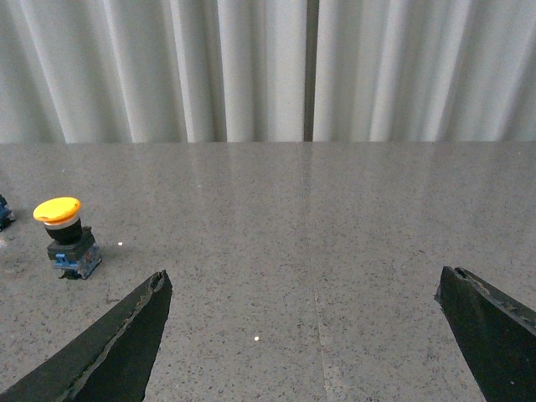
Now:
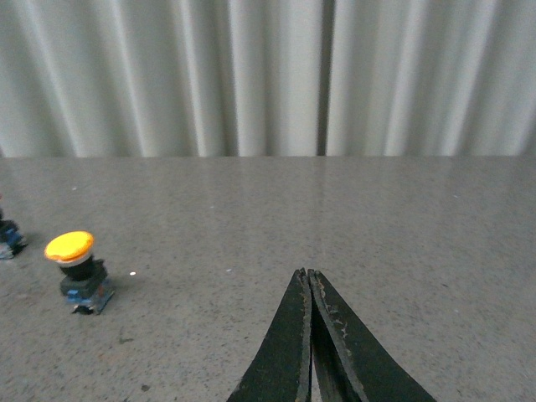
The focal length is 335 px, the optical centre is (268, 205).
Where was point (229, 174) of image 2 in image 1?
[217, 158]
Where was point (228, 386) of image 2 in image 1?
[210, 338]
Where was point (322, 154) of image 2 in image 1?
[309, 140]
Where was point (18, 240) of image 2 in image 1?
[6, 214]
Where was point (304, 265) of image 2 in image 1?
[287, 235]
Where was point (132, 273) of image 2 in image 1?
[120, 243]
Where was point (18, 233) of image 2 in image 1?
[6, 207]
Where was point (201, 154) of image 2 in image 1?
[189, 140]
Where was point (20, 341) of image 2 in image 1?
[8, 302]
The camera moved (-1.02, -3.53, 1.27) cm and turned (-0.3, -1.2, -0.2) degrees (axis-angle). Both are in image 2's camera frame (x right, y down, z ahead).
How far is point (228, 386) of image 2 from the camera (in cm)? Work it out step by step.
In image 1: (210, 338)
Lens distortion: small
Without the rotation = (210, 338) rotated by (0.3, 1.2, 0.2) degrees = (217, 335)
Parallax in y = 335 − 386 = -51 px
Pixels from centre = 335 − 205 = 130 px
Depth = (focal length × move down − pixels from centre × move ahead) ÷ parallax = (335 × (-3.53) − 130 × 1.27) ÷ (-51) = (-1182.55 − 165.1) ÷ (-51) = -1347.65 ÷ (-51) = 26.4 cm
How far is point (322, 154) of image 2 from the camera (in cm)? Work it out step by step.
In image 1: (309, 140)
Lens distortion: small
Without the rotation = (309, 140) rotated by (0.3, 1.2, 0.2) degrees = (316, 138)
Parallax in y = 138 − 154 = -16 px
Pixels from centre = 138 − 205 = -67 px
Depth = (focal length × move down − pixels from centre × move ahead) ÷ parallax = (335 × (-3.53) − (-67) × 1.27) ÷ (-16) = (-1182.55 − (-85.09)) ÷ (-16) = -1097.46 ÷ (-16) = 68.6 cm
